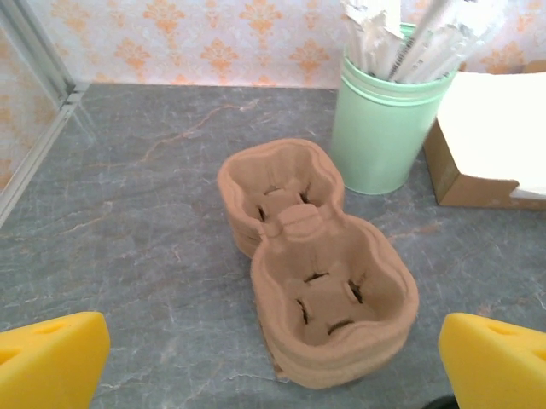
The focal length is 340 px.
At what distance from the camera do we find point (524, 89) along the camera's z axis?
441mm

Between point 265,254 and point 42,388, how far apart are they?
0.190 m

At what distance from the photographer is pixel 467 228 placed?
0.378 m

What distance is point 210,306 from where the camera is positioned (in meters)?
0.339

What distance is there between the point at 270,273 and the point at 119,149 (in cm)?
33.2

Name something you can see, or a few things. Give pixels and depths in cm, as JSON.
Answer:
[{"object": "stacked brown cup carriers", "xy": [320, 273], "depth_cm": 28.0}]

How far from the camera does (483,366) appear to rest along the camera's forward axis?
7.7cm

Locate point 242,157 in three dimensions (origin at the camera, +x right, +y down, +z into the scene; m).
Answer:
(-0.026, -0.047, 0.329)

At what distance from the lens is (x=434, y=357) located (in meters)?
0.304

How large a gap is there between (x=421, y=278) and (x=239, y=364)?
0.202m

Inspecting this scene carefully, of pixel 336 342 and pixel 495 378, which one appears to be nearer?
pixel 495 378

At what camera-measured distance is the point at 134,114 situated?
1.677 ft

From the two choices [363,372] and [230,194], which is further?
[230,194]

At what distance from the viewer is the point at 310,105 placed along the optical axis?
50.7 cm

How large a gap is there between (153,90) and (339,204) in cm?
40.5

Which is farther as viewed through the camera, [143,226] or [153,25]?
[153,25]

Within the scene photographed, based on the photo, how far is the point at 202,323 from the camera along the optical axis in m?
0.330

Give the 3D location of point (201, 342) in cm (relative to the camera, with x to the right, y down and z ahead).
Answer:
(-6.4, 13.2, 31.9)
